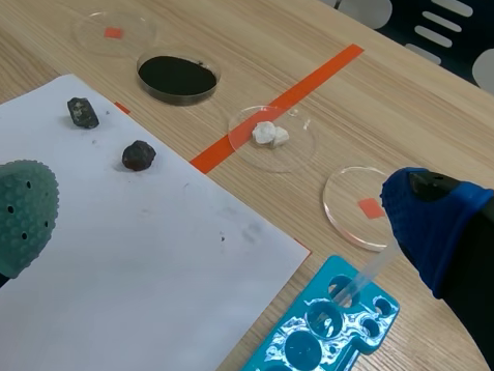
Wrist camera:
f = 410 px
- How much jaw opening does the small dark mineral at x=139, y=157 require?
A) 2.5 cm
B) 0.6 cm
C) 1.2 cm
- A
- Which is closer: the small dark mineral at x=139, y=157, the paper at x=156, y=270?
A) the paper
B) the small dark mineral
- A
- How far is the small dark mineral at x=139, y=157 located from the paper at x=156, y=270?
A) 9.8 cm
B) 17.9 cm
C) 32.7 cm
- A
